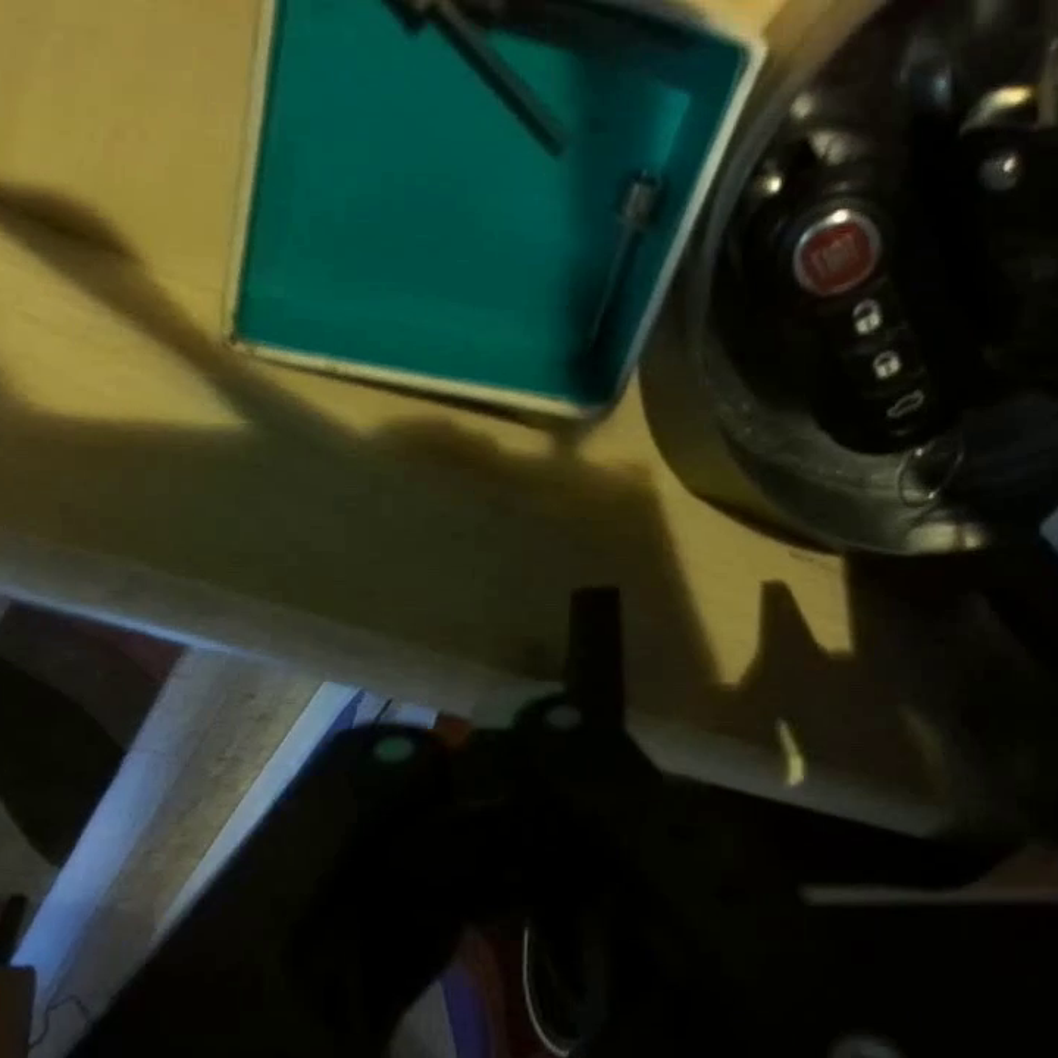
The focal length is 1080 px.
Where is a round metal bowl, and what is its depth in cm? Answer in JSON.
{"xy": [748, 440], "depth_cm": 21.7}
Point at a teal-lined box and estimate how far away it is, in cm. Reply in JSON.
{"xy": [418, 219], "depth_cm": 17.9}
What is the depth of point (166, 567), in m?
0.144
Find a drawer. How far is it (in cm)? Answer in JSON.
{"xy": [94, 501], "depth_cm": 14.5}
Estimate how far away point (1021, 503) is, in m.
0.227
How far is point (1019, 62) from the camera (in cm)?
17.8
